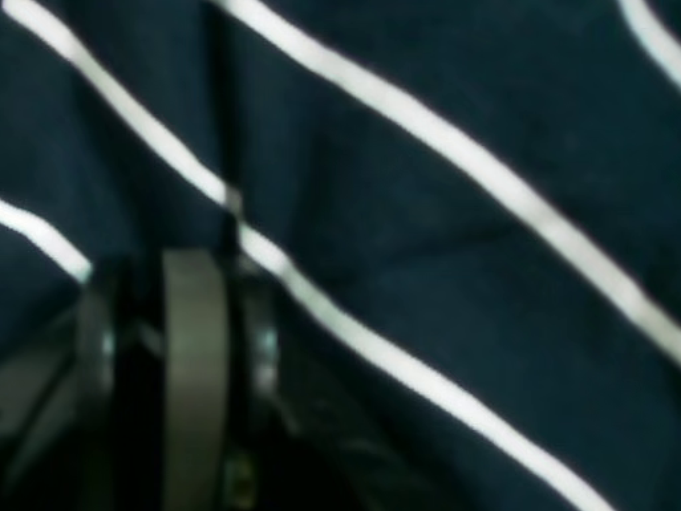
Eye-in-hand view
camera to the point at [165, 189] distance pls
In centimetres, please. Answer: Approx. 10.9 centimetres
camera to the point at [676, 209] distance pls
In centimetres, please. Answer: Approx. 12.6 centimetres
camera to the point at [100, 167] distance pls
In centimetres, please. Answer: Approx. 10.8 centimetres
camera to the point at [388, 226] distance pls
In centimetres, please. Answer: Approx. 11.5 centimetres
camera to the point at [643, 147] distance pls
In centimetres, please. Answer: Approx. 12.5 centimetres
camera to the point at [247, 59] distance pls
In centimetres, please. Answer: Approx. 11.3 centimetres
